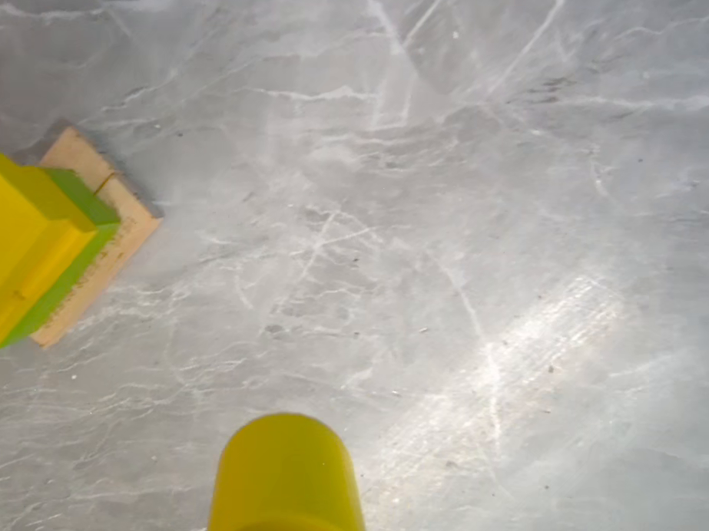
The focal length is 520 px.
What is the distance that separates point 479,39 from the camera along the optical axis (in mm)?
221

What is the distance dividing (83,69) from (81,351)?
0.384 feet

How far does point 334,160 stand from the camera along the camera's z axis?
22.2 cm

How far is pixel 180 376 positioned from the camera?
22.9 centimetres

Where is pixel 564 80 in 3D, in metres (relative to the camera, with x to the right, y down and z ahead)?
(0.083, -0.069, 0.225)

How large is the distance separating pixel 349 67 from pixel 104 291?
5.50 inches

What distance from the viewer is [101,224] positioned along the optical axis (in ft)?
0.599

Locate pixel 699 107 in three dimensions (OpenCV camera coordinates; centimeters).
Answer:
(13.6, -5.9, 23.0)

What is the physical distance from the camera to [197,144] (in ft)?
0.712

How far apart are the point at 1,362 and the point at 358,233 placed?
175 mm

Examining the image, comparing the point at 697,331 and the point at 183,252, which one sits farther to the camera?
the point at 697,331

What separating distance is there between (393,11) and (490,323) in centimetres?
12.9

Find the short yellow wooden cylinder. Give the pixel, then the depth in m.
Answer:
(283, 496), 0.084 m

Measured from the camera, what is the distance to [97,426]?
0.229m

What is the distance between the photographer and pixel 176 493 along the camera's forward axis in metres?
0.235

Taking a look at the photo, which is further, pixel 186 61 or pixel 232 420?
pixel 232 420

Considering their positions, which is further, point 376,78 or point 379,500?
point 379,500

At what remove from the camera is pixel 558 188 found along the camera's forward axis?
0.756 feet
